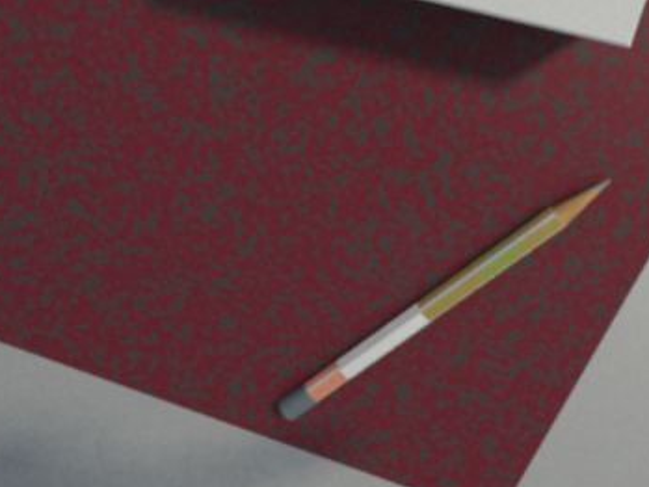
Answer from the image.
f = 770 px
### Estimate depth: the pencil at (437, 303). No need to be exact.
240 millimeters

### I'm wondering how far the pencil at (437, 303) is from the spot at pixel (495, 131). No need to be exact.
57 millimeters

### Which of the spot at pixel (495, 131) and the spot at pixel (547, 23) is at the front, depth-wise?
the spot at pixel (547, 23)

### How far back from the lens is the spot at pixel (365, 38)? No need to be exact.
219 millimeters

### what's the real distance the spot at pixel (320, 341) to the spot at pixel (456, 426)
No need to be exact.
57 millimeters

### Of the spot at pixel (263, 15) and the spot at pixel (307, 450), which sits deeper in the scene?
the spot at pixel (307, 450)

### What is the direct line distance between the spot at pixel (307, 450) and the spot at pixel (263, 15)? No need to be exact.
150 millimeters

